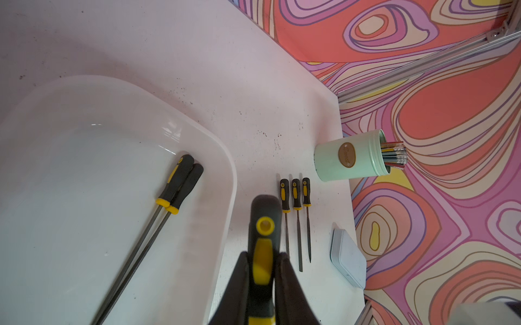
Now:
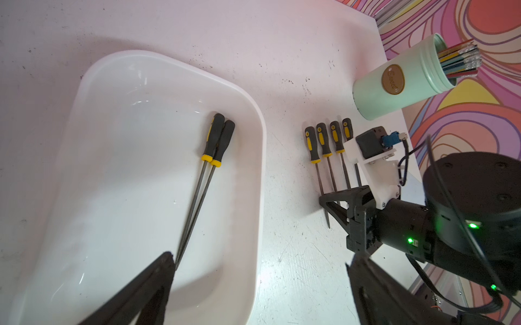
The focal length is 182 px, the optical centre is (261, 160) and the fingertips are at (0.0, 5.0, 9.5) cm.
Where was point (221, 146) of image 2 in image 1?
[183, 191]
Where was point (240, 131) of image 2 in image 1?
[207, 176]
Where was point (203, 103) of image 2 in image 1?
[174, 140]
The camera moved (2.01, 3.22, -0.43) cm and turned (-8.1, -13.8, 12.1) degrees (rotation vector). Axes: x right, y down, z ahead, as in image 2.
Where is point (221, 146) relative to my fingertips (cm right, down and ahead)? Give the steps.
In image 1: (183, 191)
Lens distortion: small, but non-square pixels can throw off triangulation
Depth by eye ≈ 23.5 cm
Right of the camera ≈ -5.2 cm
Down from the camera ≈ -1.6 cm
From the fingertips = (right, down, depth) − fingertips = (-5.2, -1.6, 23.5) − (0.0, 5.0, 9.5) = (-5.2, -6.6, 14.0) cm
Is that point where the fingertips would close? no
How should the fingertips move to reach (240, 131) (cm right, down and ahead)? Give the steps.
In image 1: (207, 176)
Lens distortion: small, but non-square pixels can throw off triangulation
Depth by eye ≈ 25.7 cm
Right of the camera ≈ -3.0 cm
Down from the camera ≈ -3.8 cm
From the fingertips = (right, down, depth) − fingertips = (-3.0, -3.8, 25.7) − (0.0, 5.0, 9.5) = (-3.0, -8.8, 16.2) cm
Is that point where the fingertips would close? no
